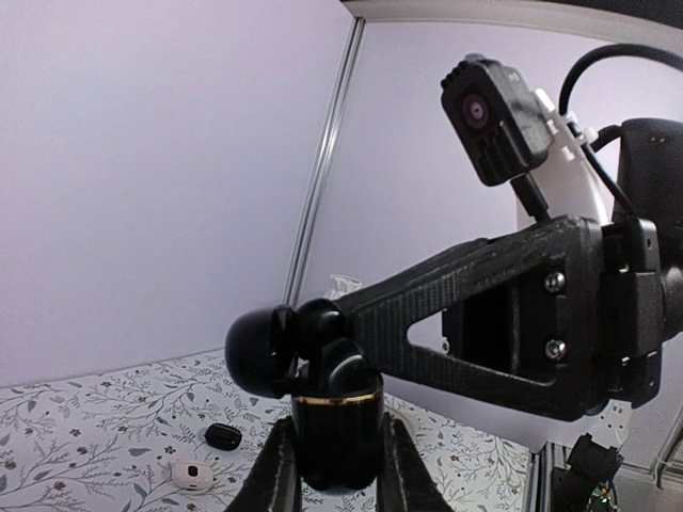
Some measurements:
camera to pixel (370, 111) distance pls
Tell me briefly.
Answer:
Roughly 89.1 centimetres from the viewpoint.
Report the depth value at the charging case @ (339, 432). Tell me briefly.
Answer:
The camera is 7.4 centimetres from the charging case @ (339, 432).
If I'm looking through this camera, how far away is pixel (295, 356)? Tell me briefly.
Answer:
9.0 centimetres from the camera.
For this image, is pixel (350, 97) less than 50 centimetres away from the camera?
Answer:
no
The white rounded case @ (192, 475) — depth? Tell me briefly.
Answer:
Approximately 37.2 centimetres.
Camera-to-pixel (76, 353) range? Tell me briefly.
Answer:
It's 49.9 centimetres away.
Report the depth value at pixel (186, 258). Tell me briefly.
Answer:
Roughly 67.4 centimetres.
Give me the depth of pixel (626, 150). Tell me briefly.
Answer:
Roughly 14.3 centimetres from the viewpoint.
